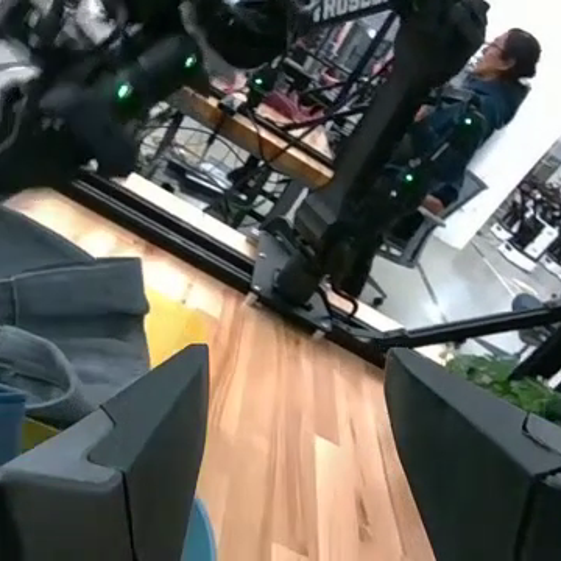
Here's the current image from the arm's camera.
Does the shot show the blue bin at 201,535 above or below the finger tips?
Below

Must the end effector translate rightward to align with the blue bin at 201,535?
No

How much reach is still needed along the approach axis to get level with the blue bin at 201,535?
3.1 in

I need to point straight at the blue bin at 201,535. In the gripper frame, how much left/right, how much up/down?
1.5 in to the left and 5.1 in down

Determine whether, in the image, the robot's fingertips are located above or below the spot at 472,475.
Above

